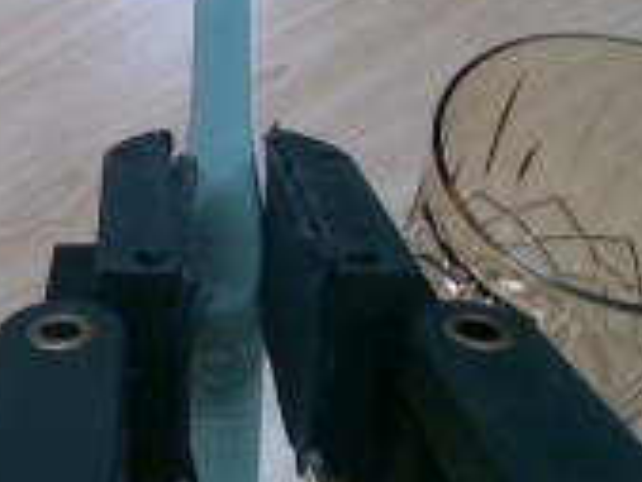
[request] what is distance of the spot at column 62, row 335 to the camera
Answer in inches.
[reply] 2.8 in
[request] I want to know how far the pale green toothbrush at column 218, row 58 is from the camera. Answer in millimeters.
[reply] 100 mm
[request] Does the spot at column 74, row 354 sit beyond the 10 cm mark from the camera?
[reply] nope
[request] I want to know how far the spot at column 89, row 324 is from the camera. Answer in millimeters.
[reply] 71 mm
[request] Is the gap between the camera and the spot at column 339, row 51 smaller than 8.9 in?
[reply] nope
